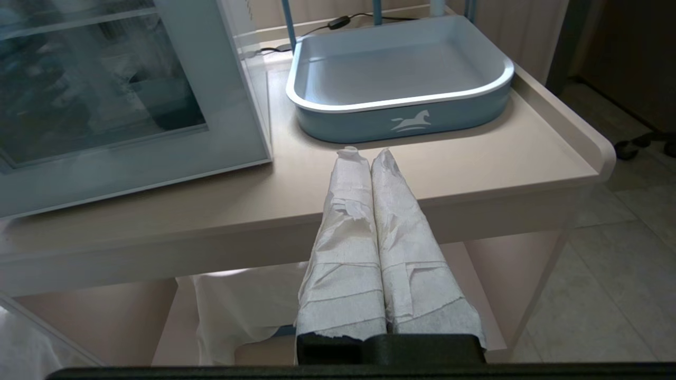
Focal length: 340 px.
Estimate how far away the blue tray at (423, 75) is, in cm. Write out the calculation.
Actual size ≈ 33.6 cm
Edges: (287, 95), (513, 63)
Apparent size = √((513 − 287)² + (95 − 63)²) = 228 px
Distance from the camera = focal length × actual size / apparent size = 340 × 33.6 / 228 = 50.1 cm
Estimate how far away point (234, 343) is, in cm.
77.8
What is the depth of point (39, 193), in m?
0.46
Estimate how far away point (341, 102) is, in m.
0.60
